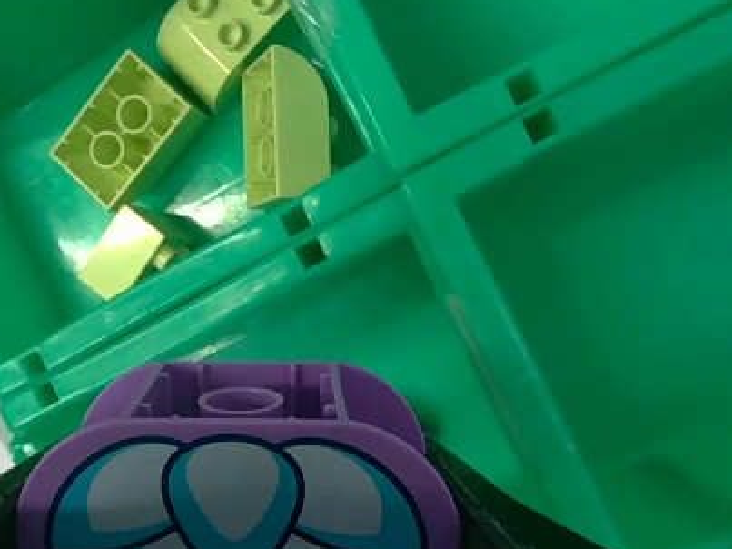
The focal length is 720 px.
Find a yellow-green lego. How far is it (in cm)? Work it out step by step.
Pixel: (135, 126)
Endpoints: (81, 184), (168, 84)
Apparent size = sqrt((168 - 81)^2 + (184 - 84)^2) = 133 px
Real size: about 4.7 cm
Depth = focal length * real size / apparent size = 720 * 4.7 / 133 = 25.4 cm
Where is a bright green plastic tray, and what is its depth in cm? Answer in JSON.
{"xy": [571, 231], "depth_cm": 24.0}
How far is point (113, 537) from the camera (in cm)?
9.8
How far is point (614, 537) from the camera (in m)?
0.170
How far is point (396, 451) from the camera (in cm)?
9.5
